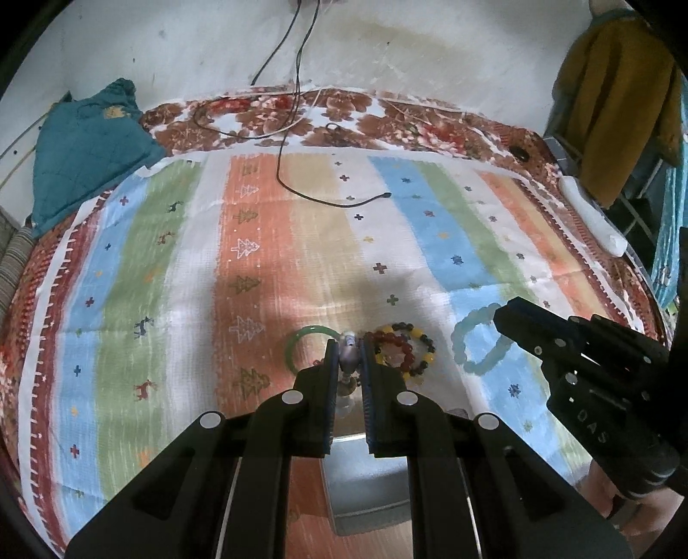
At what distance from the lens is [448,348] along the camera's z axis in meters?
0.317

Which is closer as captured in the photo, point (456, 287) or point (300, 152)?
point (456, 287)

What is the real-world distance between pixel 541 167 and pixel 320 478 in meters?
1.187

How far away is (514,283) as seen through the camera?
1.353 ft

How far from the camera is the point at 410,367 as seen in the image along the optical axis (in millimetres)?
298

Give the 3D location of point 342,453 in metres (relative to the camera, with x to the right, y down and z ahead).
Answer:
(-0.006, 0.168, 0.224)

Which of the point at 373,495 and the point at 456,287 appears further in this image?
the point at 456,287

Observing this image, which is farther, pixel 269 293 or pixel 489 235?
pixel 489 235

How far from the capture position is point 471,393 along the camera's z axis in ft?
0.934

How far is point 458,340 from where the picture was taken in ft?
1.071

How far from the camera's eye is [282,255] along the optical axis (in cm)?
36.4

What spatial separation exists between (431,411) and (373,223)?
1.266ft

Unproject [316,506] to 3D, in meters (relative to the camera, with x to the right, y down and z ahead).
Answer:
(-0.031, 0.215, 0.187)

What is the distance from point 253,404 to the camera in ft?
0.782

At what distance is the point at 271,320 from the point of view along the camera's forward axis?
11.92 inches

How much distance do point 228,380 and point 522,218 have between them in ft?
2.342

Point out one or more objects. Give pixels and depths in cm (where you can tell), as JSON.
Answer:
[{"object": "green jade bangle", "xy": [300, 339]}, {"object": "red-and-yellow bead bracelet", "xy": [409, 348]}, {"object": "pale grey-and-clear beaded bracelet", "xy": [347, 359]}, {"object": "grey metal box", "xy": [366, 481], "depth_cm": 21.1}]

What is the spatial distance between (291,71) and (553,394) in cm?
95.2
